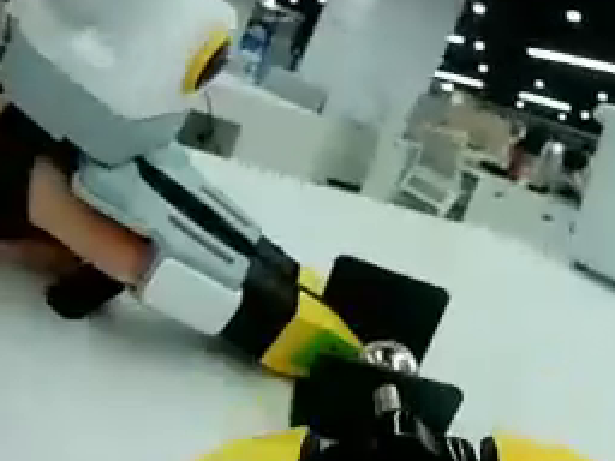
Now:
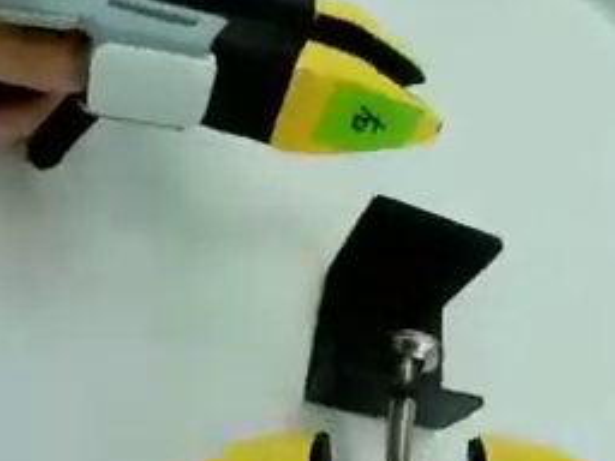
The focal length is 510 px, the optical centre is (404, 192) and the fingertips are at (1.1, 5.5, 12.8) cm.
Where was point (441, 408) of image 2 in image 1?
[426, 392]
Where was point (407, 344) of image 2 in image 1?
[385, 352]
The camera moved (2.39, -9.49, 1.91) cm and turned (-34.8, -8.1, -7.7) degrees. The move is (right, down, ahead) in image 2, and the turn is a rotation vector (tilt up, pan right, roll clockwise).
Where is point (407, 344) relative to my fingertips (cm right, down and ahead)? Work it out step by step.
Same point in image 1: (385, 352)
Lens distortion: small
Corrected for the turn = (385, 352) rotated by (34.8, 8.1, 7.7) degrees = (460, 34)
Parallax in y = 34 - 344 = -310 px
Pixels from centre = 34 - 192 = -158 px
Depth = (focal length * move down - pixels from centre * move ahead) / parallax = (510 * (-9.49) - (-158) * 1.91) / (-310) = (-4839.9 - (-301.78)) / (-310) = -4538.12 / (-310) = 14.6 cm
Right of the camera = (x - centre x) * depth / focal length = (407 - 404) * 14.6 / 510 = 0.1 cm
Down from the camera = (y - centre y) * depth / focal length = (344 - 192) * 14.6 / 510 = 4.4 cm
From the fingertips = (right, down, depth) - fingertips = (0.1, 4.4, 14.6) - (1.1, 5.5, 12.8) = (-1.0, -1.1, 1.8) cm
Between the fingers? no
